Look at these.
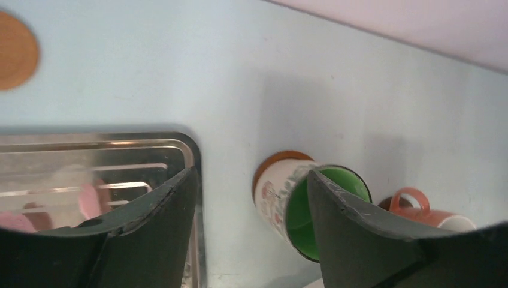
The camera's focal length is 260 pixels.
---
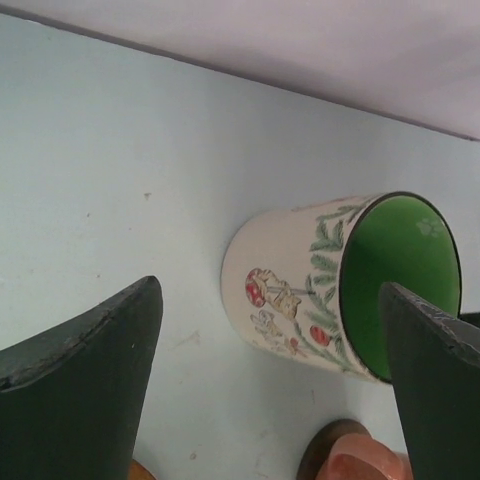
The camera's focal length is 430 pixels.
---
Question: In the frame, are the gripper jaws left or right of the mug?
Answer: Left

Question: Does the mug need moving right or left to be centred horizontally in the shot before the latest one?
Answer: Left

